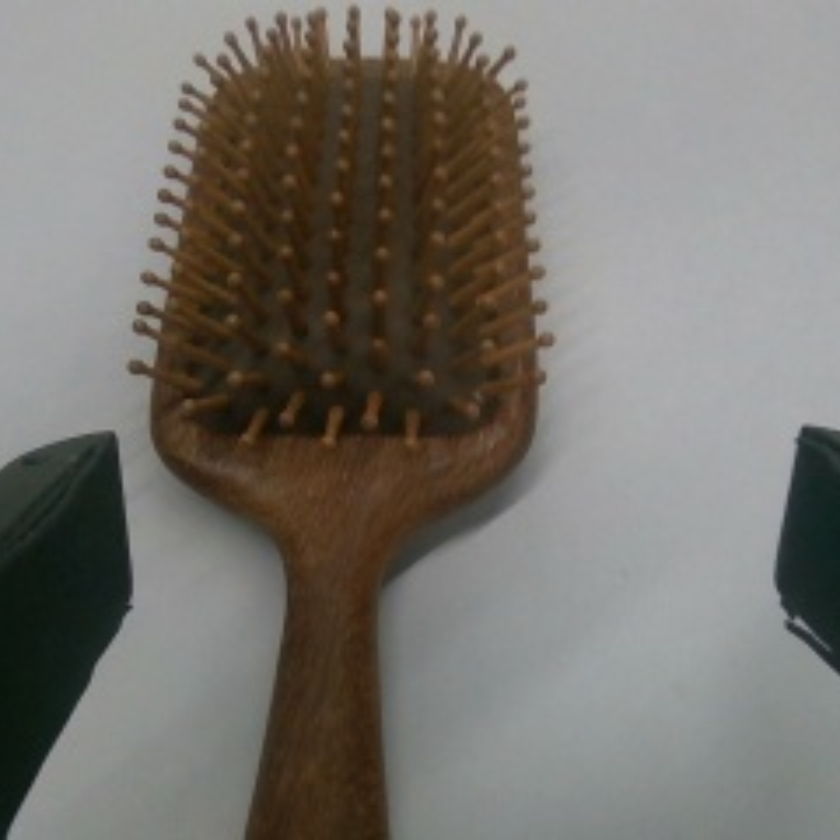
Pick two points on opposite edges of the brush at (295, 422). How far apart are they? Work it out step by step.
Physical size ≈ 7.7 cm
Edge pixels: (151, 410), (528, 442)
Apparent size = √((528 − 151)² + (442 − 410)²) = 378 px
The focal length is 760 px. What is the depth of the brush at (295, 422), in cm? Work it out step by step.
Depth = focal length × physical size ÷ apparent size = 760 × 7.7 ÷ 378 = 15.5 cm
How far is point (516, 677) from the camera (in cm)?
14.8
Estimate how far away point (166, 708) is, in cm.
14.8
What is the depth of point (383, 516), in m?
0.147
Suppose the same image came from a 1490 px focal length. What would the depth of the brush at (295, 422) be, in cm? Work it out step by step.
Depth = focal length × physical size ÷ apparent size = 1490 × 7.7 ÷ 378 = 30.4 cm
